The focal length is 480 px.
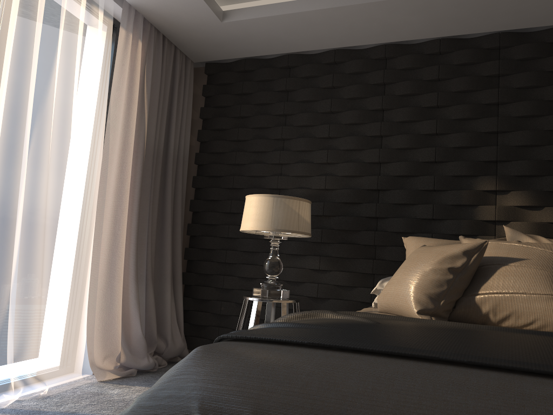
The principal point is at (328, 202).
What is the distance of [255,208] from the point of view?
2.93 m

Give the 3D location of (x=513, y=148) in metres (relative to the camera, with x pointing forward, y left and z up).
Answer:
(3.12, -1.21, 0.36)

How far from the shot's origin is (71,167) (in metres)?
2.89

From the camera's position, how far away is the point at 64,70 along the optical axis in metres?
2.77

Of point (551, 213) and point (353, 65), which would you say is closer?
point (551, 213)

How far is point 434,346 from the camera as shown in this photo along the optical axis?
134cm

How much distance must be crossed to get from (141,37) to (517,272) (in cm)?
294

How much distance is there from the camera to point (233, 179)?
12.6ft

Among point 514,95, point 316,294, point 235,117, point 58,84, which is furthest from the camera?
point 235,117

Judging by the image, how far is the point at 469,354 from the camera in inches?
49.8

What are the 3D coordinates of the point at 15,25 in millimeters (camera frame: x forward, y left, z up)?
(2464, 1621, 921)

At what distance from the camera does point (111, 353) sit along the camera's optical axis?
3.13 meters

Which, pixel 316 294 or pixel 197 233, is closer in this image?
pixel 316 294

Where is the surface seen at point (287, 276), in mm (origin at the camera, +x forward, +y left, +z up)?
(3534, 307, -551)

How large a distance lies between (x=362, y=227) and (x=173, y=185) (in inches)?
62.4

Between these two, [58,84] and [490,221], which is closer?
[58,84]

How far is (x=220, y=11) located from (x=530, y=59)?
2166mm

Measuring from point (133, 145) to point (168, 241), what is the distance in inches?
30.8

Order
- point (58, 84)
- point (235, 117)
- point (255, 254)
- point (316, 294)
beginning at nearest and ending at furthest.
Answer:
1. point (58, 84)
2. point (316, 294)
3. point (255, 254)
4. point (235, 117)

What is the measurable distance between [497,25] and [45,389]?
3.55m

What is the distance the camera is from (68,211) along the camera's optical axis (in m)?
2.88

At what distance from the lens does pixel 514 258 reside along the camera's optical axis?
6.98 feet

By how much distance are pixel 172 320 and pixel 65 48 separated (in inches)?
79.4
